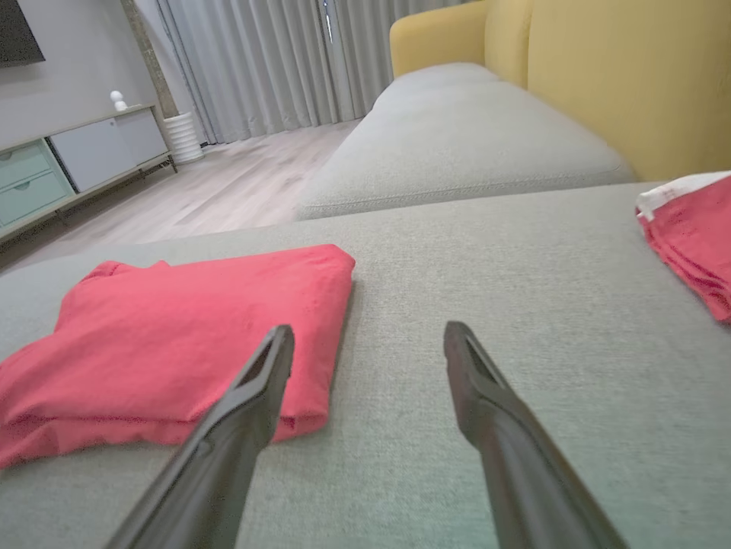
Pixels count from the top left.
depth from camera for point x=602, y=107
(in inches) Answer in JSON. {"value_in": 28.3}
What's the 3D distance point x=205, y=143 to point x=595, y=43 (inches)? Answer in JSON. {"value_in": 154.4}
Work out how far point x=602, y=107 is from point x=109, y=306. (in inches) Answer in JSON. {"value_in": 33.3}
